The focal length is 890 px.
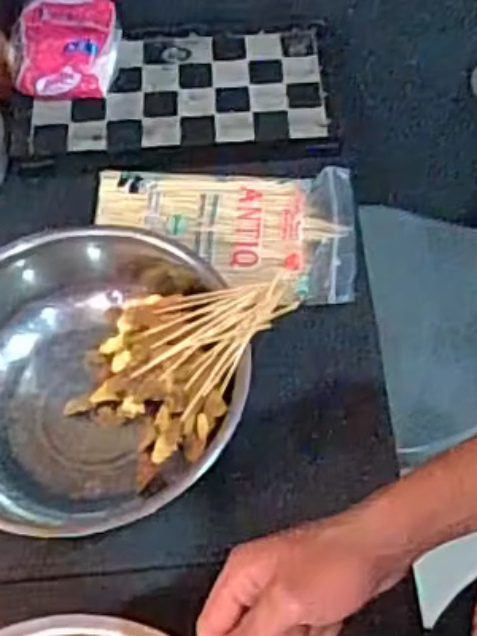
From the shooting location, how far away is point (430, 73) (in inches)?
43.06

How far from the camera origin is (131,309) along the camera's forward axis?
0.842 meters

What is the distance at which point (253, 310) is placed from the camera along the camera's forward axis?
2.460 feet

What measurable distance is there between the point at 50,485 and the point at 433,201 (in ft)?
2.397

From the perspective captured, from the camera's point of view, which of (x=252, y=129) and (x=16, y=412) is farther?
(x=252, y=129)

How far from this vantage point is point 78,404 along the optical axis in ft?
2.715

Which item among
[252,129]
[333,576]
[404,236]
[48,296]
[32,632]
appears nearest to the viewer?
[333,576]

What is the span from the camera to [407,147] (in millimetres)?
1189

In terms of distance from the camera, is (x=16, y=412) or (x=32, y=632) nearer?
(x=32, y=632)

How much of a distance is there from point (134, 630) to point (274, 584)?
206 millimetres

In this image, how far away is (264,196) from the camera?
914 mm

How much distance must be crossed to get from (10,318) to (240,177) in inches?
11.08

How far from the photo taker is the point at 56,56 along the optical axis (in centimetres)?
96.1

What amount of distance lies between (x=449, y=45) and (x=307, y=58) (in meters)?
0.197

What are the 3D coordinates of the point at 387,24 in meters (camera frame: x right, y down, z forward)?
(0.175, -0.346, 1.026)

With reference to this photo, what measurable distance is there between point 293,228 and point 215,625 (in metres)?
0.476

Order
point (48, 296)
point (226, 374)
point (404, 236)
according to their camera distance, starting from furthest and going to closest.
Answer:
point (404, 236) > point (48, 296) > point (226, 374)

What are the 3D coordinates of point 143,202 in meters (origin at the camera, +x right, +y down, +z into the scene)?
(-0.097, -0.119, 0.910)

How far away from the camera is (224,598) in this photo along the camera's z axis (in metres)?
0.504

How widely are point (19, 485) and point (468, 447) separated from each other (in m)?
0.433

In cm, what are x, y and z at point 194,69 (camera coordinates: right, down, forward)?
(-4.9, -27.9, 98.5)

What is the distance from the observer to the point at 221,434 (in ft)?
2.443
